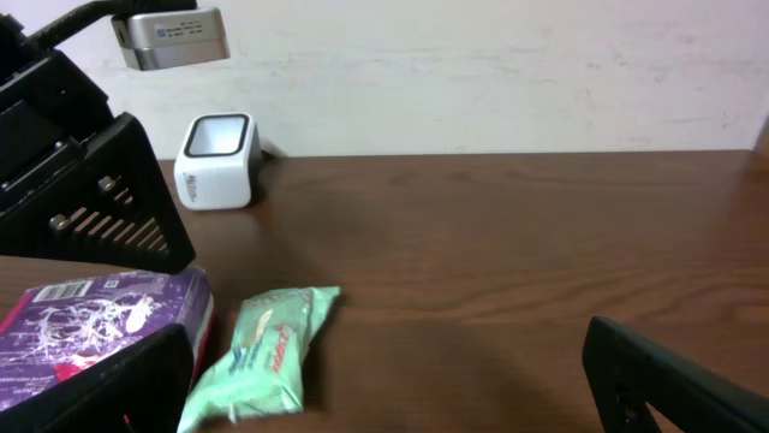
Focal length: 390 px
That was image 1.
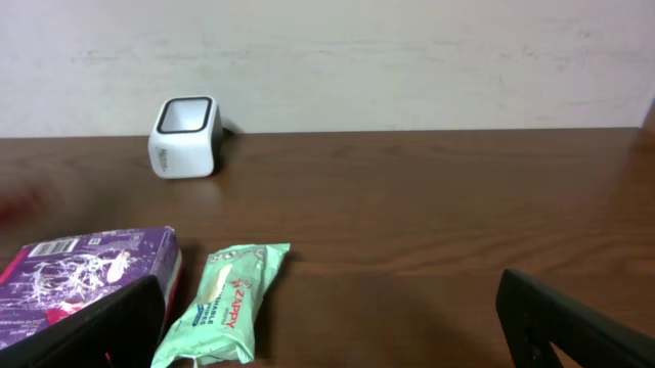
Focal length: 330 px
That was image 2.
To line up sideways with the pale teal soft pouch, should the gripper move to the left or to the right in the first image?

left

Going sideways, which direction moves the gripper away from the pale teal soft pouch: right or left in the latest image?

right

